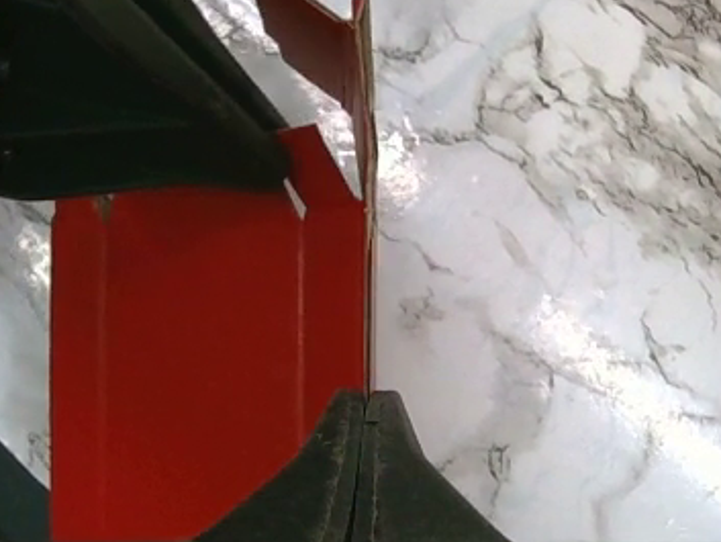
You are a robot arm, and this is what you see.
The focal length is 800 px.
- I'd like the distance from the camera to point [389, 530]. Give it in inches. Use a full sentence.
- The distance from the camera to point [389, 530] is 3 inches.
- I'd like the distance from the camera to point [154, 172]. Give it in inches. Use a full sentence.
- The distance from the camera to point [154, 172] is 9 inches.
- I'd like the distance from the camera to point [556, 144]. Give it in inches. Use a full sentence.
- The distance from the camera to point [556, 144] is 11 inches.
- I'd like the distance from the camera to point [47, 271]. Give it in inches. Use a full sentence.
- The distance from the camera to point [47, 271] is 12 inches.
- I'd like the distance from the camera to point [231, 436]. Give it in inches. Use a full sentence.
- The distance from the camera to point [231, 436] is 10 inches.
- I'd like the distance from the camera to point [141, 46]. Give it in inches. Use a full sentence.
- The distance from the camera to point [141, 46] is 7 inches.
